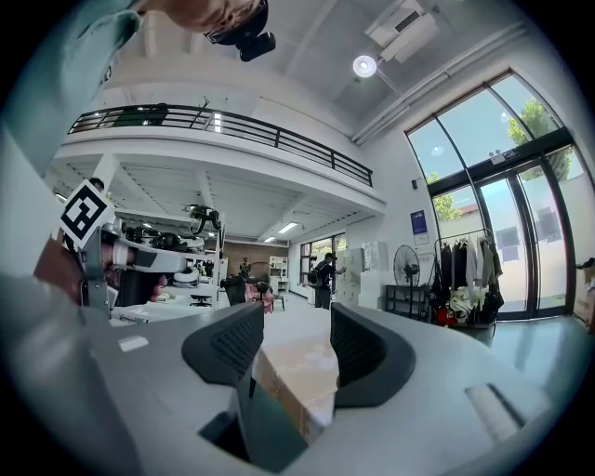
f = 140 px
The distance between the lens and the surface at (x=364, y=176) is 3.32 m.
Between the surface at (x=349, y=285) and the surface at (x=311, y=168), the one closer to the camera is the surface at (x=311, y=168).
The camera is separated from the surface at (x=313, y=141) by 2.61 m.
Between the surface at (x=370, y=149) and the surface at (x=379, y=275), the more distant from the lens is the surface at (x=370, y=149).
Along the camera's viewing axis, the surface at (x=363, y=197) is 2.70 m out.
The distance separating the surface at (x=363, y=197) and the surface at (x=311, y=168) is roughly 1.33 m.
